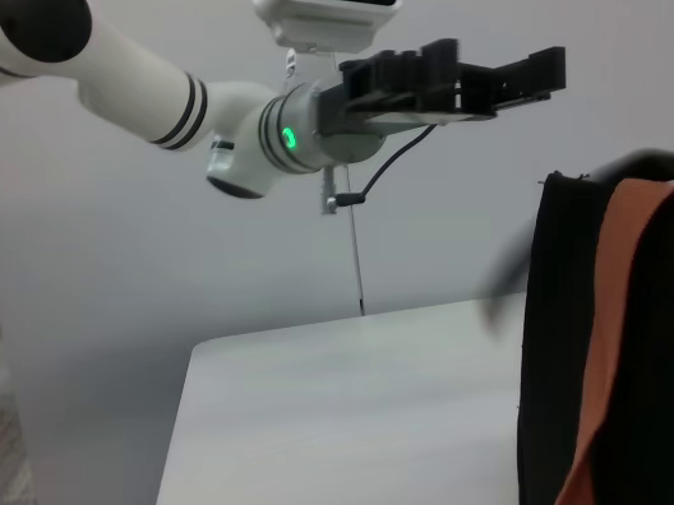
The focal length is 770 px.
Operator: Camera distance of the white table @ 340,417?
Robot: 62.3 cm
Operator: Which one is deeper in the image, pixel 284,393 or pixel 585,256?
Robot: pixel 284,393
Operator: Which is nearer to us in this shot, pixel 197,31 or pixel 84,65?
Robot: pixel 84,65
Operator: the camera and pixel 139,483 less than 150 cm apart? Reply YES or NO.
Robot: YES
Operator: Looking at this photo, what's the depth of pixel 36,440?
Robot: 88.4 cm
